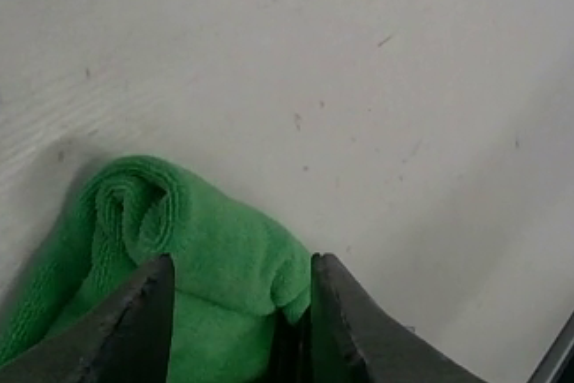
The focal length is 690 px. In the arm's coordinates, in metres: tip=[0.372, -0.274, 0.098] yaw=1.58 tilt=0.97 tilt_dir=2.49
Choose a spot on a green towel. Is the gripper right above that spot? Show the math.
Green towel: pixel (142, 209)
Where the gripper would land: (73, 198)
Offset right in the image ≈ 0.014 m
Offset up in the image ≈ -0.003 m
Image right, in the arm's axes = (cos(yaw), sin(yaw)) = (cos(1.58), sin(1.58)) = (-0.009, 1.000)
Image up, in the arm's axes = (-sin(yaw), cos(yaw)) = (-1.000, -0.009)
Move = offset right × image right + offset up × image up = 0.014 × (-0.009, 1.000) + (-0.003) × (-1.000, -0.009) = (0.003, 0.014) m
Target = tip + move = (0.372, -0.274) + (0.003, 0.014) = (0.375, -0.260) m
Length of the move = √(0.003² + 0.014²) = 0.014 m
Lined up (within 0.02 m)? 0.014 < 0.02, so yes
